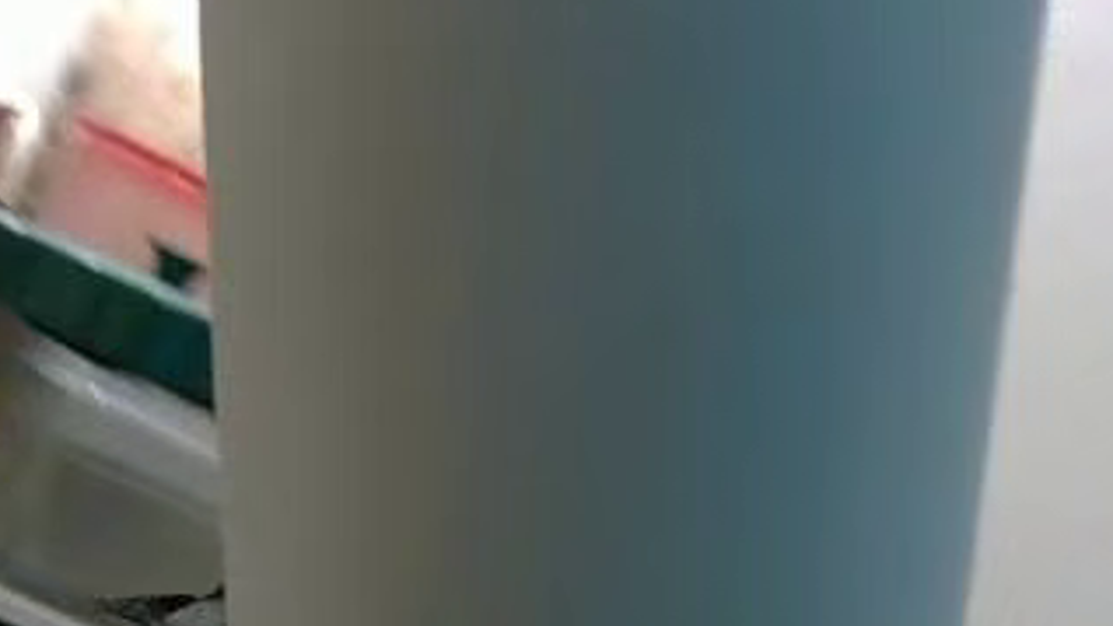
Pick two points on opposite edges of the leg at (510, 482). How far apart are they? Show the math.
True size ≈ 3.1 cm
Edges: (229, 482), (981, 482)
Size in the image = 981 - 229 = 752 px
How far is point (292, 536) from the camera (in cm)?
5.7
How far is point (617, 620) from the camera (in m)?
0.053
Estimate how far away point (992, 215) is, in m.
0.057
